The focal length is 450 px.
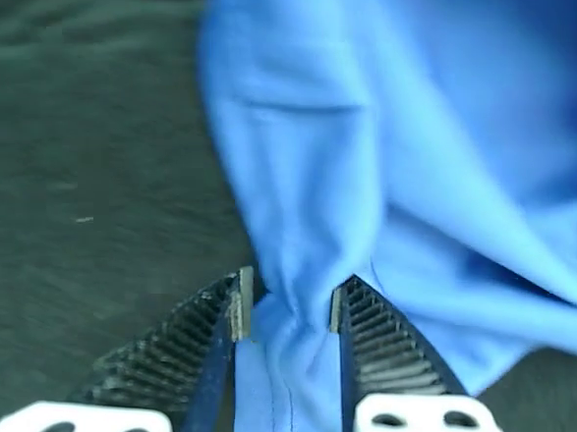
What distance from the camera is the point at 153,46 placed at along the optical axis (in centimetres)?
12.2

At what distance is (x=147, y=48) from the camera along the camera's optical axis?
0.122 metres

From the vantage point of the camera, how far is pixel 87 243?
0.143 m

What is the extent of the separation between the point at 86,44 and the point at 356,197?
0.280 ft

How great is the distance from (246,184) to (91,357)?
88 mm

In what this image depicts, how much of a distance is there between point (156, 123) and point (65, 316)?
75mm

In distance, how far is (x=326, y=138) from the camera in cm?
12.2

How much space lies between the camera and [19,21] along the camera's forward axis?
0.394 feet

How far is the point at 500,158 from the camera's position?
0.422 ft

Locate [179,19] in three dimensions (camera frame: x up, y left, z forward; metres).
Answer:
(0.053, 0.029, 0.119)

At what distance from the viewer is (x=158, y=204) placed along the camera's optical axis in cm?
13.8

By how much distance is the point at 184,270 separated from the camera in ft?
0.480

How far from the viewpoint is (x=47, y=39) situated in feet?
0.399

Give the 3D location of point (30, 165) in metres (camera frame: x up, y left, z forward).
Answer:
(0.015, 0.078, 0.135)

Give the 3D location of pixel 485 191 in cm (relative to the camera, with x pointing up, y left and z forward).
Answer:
(0.7, -5.5, 12.6)

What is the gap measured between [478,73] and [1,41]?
5.15 inches

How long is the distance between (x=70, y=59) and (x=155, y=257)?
2.49 inches
